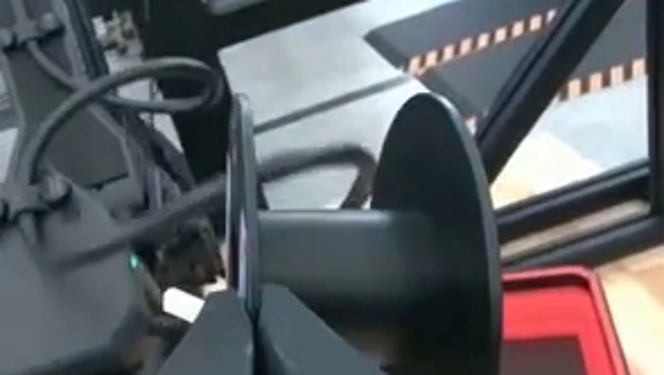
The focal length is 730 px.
[request] What is the depth value of the black spool located at (432,274), in centimetres?
[reply] Around 12.8 cm.
[request] Could you work out the distance between the black spool located at (432,274) and the surface at (586,1), in centimetres?
[reply] Around 39.0 cm.
[request] Camera-wise, the surface at (538,202) or the surface at (586,1), which is closer?
[reply] The surface at (586,1).
[request] Hey, which is nearer the camera, the surface at (425,3) or the surface at (662,116)?
[reply] The surface at (662,116).
[request] By how much does the camera's distance to the surface at (577,179) exceed its distance to the surface at (595,10), in centimetres?
[reply] Around 15.1 cm.
[request] What's the distance to the surface at (138,371) from the camera position, in centimetres?
[reply] Around 27.0 cm.
[request] Tell me how far it is between the surface at (662,116) and the surface at (577,179). In centimetres, please.
[reply] Around 12.2 cm.
